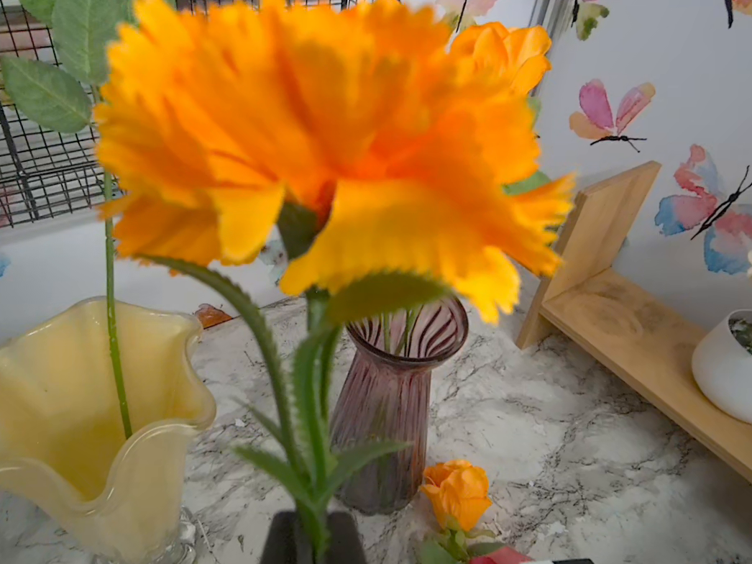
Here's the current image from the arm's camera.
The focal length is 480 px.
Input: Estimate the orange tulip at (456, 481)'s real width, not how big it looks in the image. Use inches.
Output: Around 2.1 inches, I'd say.
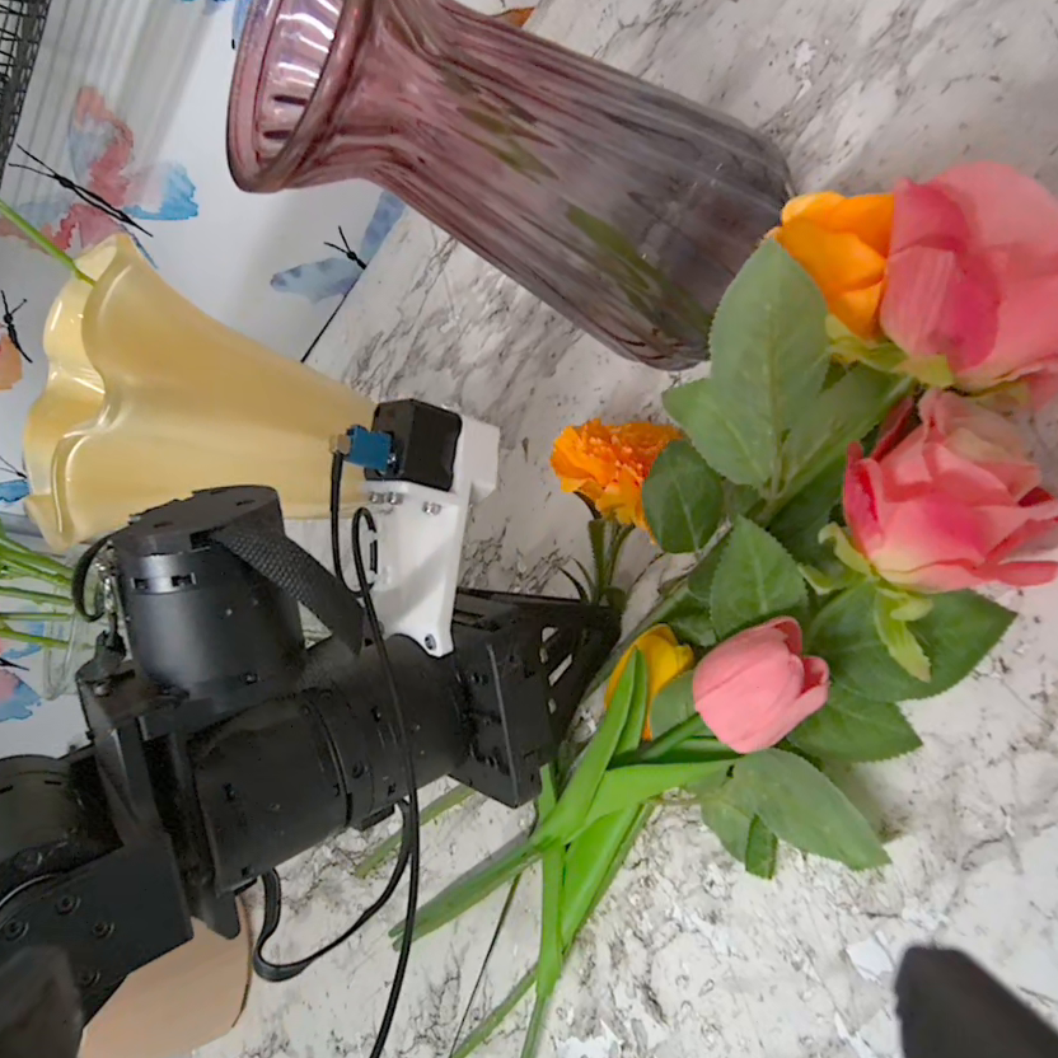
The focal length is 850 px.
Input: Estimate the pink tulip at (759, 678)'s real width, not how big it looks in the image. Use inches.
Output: Around 1.5 inches, I'd say.
